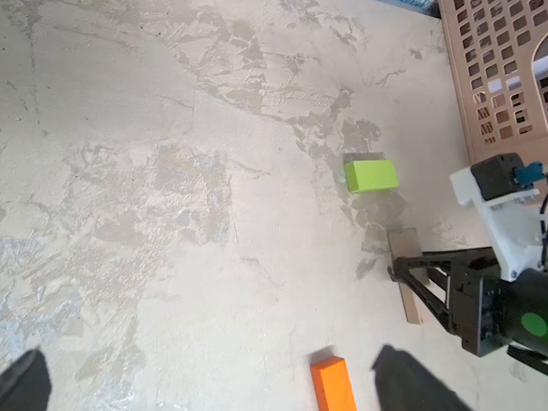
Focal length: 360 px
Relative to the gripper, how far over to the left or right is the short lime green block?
15.4 centimeters to the right
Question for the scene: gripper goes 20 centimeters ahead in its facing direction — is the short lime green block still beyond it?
yep
